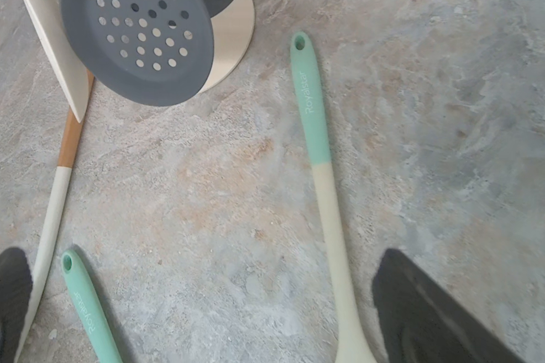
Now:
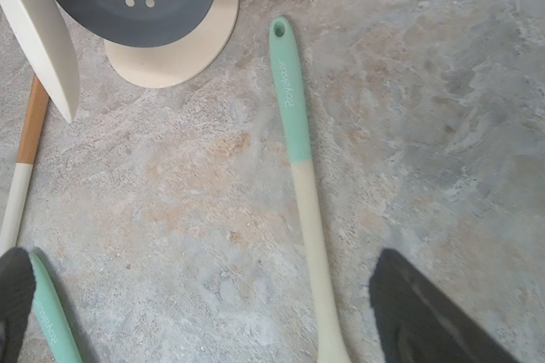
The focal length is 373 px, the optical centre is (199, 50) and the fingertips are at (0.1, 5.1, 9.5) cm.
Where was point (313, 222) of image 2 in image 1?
[333, 221]
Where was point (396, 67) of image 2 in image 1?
[410, 76]
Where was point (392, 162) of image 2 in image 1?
[407, 165]
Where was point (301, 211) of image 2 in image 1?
[321, 211]
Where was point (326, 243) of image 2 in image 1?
[345, 240]
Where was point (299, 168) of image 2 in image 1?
[319, 170]
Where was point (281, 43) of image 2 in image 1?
[301, 56]
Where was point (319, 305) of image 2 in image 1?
[339, 298]
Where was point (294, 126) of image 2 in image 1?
[314, 132]
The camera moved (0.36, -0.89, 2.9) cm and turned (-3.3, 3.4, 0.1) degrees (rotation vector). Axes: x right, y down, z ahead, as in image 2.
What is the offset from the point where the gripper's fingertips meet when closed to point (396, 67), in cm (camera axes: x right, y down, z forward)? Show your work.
Same point in image 1: (410, 76)
Lens distortion: small
Without the rotation = (410, 76) rotated by (3.3, -3.4, -0.1) degrees = (381, 54)
Parallax in x = 381 − 396 = -15 px
Pixels from centre = 381 − 199 = 182 px
Depth = (focal length × move right − pixels from centre × move ahead) / parallax = (373 × 0.36 − 182 × 2.9) / (-15) = (134.28 − 527.8) / (-15) = -393.52 / (-15) = 26.2 cm
Right of the camera = (x − centre x) × depth / focal length = (396 − 199) × 26.2 / 373 = 13.8 cm
Down from the camera = (y − centre y) × depth / focal length = (67 − 50) × 26.2 / 373 = 1.2 cm
From the fingertips = (right, down, depth) − fingertips = (13.8, 1.2, 26.2) − (0.1, 5.1, 9.5) = (13.7, -3.9, 16.7) cm
Would closing now pinch that exact spot? no
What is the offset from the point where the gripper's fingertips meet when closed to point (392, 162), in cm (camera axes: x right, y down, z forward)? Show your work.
Same point in image 1: (407, 165)
Lens distortion: small
Without the rotation = (407, 165) rotated by (3.3, -3.4, -0.1) degrees = (376, 138)
Parallax in y = 138 − 162 = -24 px
Pixels from centre = 138 − 50 = 88 px
Depth = (focal length × move down − pixels from centre × move ahead) / parallax = (373 × (-0.89) − 88 × 2.9) / (-24) = (-331.97 − 255.2) / (-24) = -587.17 / (-24) = 24.5 cm
Right of the camera ≈ 12.7 cm
Down from the camera ≈ 6.8 cm
From the fingertips = (right, down, depth) − fingertips = (12.7, 6.8, 24.5) − (0.1, 5.1, 9.5) = (12.6, 1.7, 15.0) cm
Would closing now pinch that exact spot? no
